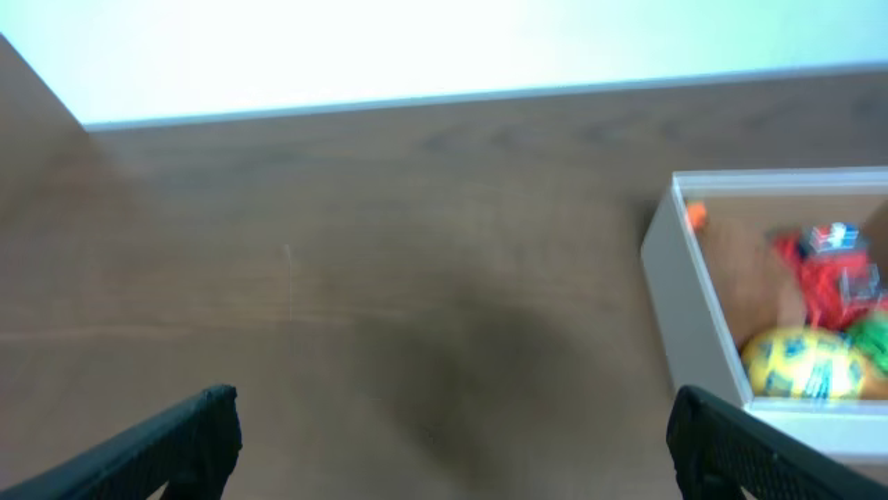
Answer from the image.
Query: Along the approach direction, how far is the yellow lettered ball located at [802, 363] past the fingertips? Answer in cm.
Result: 14.4
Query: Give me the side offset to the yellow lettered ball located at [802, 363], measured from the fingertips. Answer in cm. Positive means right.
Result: +21.8
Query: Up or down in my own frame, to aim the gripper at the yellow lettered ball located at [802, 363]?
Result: down
